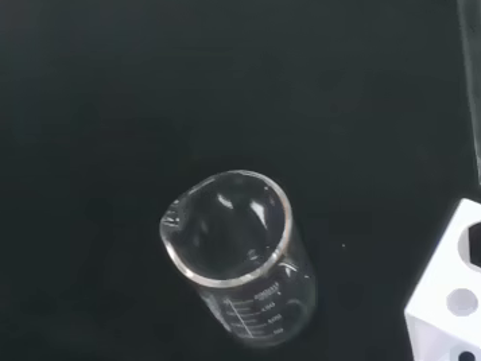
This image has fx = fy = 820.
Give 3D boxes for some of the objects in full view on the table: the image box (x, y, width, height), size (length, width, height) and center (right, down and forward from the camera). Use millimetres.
clear glass beaker: [160, 171, 157, 177], [70, 66, 97], [6, 48, 492] mm

